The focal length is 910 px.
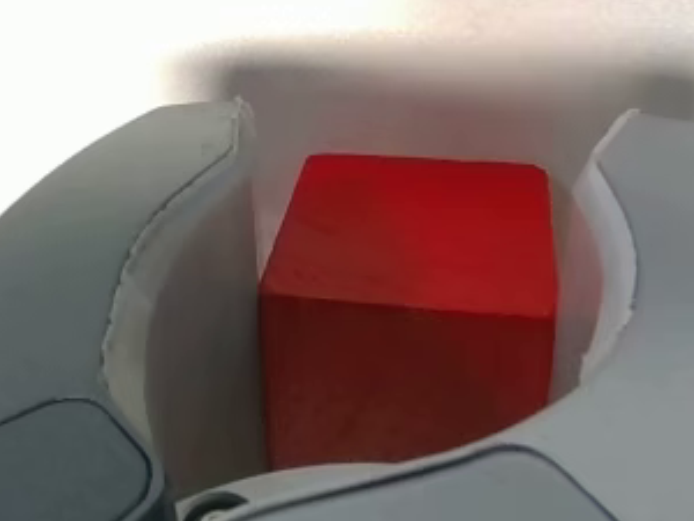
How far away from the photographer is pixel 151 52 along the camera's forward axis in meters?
0.147

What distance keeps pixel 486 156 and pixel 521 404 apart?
0.045 metres

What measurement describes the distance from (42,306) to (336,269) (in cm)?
5.0

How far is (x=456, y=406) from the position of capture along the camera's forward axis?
125 mm

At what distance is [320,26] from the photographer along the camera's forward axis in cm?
14.2

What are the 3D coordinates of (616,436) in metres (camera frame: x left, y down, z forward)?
(-0.019, 0.012, 0.066)

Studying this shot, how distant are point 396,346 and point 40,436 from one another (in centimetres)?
5.9

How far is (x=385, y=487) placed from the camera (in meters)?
0.064

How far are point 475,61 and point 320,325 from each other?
50 mm

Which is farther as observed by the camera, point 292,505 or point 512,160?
point 512,160

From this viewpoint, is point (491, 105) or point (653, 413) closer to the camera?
point (653, 413)

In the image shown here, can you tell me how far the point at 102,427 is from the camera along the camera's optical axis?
0.240 ft

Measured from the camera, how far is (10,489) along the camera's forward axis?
6.9 centimetres

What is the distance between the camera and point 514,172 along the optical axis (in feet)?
0.483

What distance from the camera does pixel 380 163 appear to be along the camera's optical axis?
15.0cm

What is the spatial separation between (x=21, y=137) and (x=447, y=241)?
8.2 cm

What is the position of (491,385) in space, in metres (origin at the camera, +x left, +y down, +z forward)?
(-0.019, 0.016, 0.123)

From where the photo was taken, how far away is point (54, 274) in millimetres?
87

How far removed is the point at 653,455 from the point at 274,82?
9.9 cm

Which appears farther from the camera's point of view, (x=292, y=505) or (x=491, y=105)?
(x=491, y=105)

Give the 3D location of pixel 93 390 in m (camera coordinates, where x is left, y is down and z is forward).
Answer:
(0.022, 0.011, 0.076)
